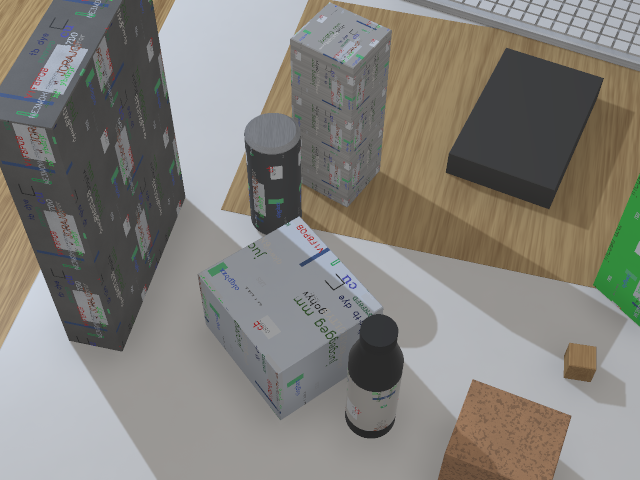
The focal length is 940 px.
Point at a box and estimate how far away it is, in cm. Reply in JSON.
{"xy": [525, 127], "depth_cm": 102.5}
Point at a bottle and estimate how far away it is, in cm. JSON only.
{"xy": [374, 378], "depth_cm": 75.4}
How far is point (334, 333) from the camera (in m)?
0.803
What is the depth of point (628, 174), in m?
1.028
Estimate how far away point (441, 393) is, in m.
0.866
